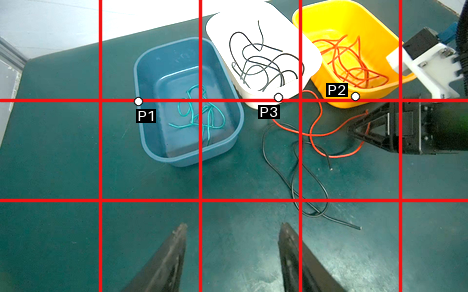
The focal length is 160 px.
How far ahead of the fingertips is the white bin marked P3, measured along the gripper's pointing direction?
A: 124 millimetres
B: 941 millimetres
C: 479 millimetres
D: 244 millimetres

D

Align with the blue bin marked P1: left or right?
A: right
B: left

B

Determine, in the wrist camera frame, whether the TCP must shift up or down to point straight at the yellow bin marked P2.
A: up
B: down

A

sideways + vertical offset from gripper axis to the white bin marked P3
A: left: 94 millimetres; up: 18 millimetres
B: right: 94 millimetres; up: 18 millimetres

B

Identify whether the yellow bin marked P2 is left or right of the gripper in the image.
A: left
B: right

B

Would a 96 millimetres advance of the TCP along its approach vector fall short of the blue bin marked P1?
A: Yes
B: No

A

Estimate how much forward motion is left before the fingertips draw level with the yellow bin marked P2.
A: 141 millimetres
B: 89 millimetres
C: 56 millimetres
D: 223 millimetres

D

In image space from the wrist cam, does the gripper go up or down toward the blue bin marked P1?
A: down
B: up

B

